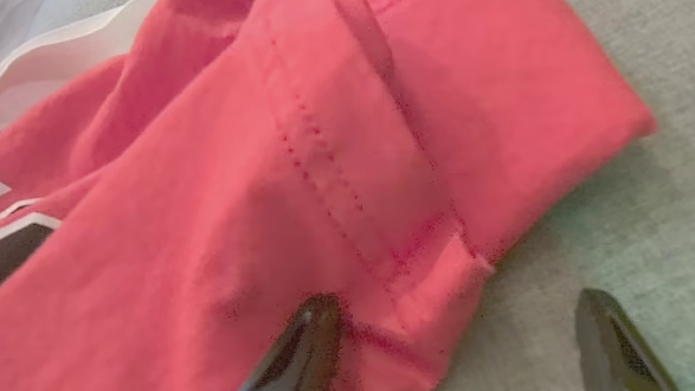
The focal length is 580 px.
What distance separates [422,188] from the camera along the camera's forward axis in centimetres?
9.7

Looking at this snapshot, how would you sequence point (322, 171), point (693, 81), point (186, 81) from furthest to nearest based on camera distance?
point (186, 81) > point (693, 81) > point (322, 171)

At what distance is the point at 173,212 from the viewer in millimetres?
114

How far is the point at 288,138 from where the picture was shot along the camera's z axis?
0.325ft

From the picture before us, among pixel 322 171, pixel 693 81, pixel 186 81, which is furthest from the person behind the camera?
pixel 186 81

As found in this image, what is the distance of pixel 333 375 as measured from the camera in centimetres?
9.6

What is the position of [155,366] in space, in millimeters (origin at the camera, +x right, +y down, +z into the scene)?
(-33, 30, 105)

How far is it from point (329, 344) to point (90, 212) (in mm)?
54

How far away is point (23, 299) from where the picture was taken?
0.115 m

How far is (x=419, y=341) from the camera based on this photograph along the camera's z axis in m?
0.095

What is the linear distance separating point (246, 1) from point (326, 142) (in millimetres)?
124

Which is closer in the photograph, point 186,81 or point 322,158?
point 322,158

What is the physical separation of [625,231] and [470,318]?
3.6 centimetres

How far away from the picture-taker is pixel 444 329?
0.095m

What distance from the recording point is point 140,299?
0.110m

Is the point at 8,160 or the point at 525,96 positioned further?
the point at 8,160

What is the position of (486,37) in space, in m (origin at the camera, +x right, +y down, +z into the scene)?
(0.029, -0.032, 0.121)

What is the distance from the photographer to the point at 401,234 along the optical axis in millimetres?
98

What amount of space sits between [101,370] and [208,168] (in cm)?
4.0

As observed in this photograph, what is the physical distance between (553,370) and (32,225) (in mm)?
129

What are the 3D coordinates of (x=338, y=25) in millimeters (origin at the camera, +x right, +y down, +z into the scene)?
(-1, -29, 105)

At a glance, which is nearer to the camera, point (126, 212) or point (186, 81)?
point (126, 212)
